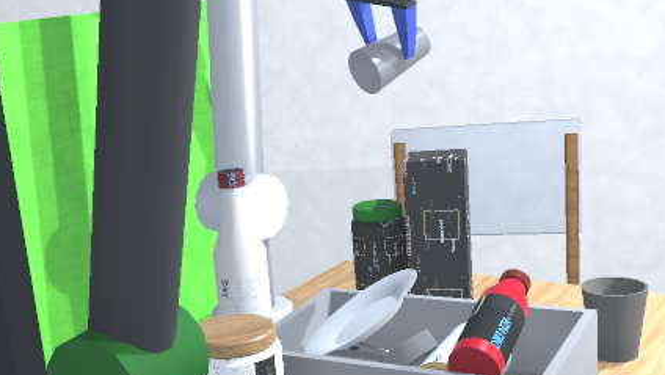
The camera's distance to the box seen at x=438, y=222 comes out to 111 cm.
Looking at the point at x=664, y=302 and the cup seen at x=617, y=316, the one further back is the point at x=664, y=302.
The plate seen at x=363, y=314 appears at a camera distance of 99 cm.
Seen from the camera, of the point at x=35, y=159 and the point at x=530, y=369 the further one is the point at x=35, y=159.
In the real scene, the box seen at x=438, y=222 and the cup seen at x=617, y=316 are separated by 22 cm, point to point.
